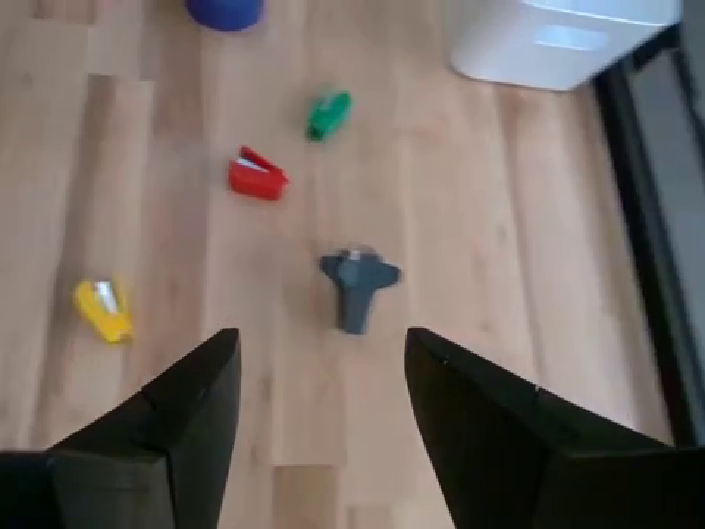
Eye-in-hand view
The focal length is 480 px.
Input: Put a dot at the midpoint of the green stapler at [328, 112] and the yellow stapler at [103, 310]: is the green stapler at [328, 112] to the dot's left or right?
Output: right
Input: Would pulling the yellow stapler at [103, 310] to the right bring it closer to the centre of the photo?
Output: yes
